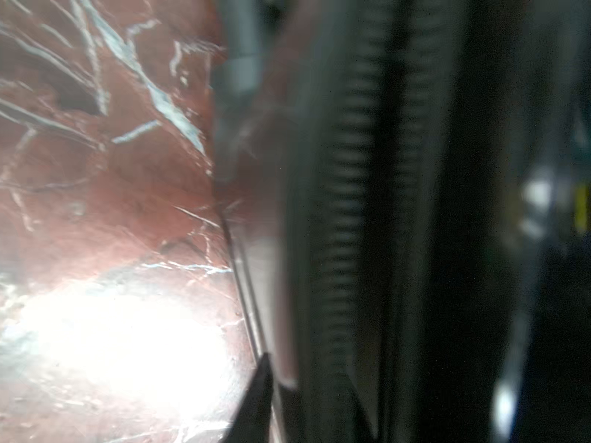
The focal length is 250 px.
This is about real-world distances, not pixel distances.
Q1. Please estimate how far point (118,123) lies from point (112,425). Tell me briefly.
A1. The distance of point (118,123) from point (112,425) is about 15cm.

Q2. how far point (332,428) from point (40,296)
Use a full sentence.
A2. The actual distance between point (332,428) and point (40,296) is close to 13cm.

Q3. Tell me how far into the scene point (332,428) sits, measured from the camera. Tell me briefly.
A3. The depth at point (332,428) is 7cm.

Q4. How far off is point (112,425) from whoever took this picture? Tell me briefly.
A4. Point (112,425) is at a depth of 14cm.

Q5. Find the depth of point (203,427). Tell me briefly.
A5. Point (203,427) has a depth from the camera of 17cm.

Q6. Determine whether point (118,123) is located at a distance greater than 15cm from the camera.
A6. no

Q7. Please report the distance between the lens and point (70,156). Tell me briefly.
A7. The range from the camera to point (70,156) is 11cm.

